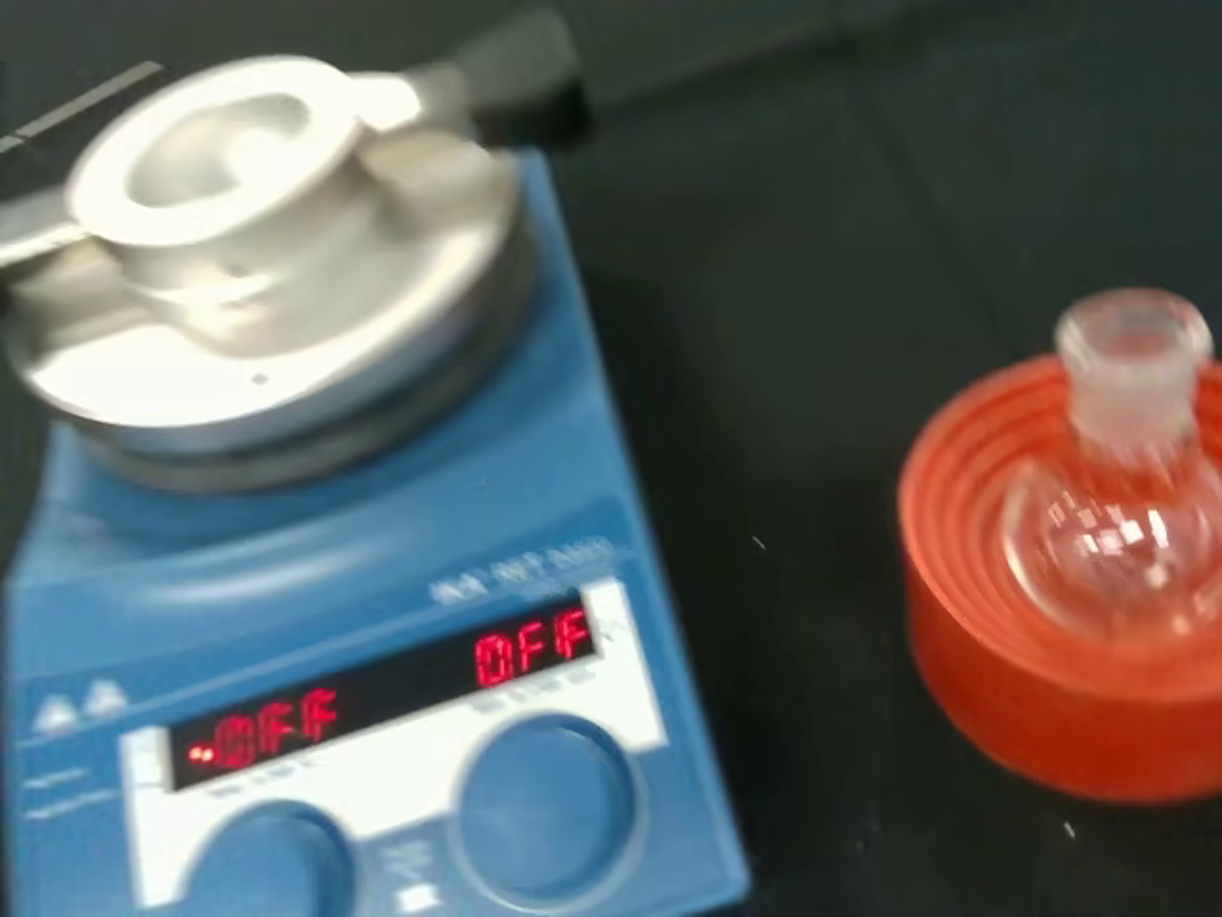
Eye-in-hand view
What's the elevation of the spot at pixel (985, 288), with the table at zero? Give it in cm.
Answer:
0.0 cm
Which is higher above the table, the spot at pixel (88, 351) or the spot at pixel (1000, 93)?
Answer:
the spot at pixel (88, 351)
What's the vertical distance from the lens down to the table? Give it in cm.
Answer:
26.6 cm
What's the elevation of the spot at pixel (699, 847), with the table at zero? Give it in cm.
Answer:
2.9 cm
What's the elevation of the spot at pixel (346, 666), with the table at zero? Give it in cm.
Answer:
4.8 cm
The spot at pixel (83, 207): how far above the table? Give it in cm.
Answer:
11.5 cm
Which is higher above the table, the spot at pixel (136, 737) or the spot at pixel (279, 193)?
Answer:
the spot at pixel (279, 193)
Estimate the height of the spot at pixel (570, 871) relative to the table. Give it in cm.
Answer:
3.7 cm
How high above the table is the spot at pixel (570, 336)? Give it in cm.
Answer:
5.6 cm
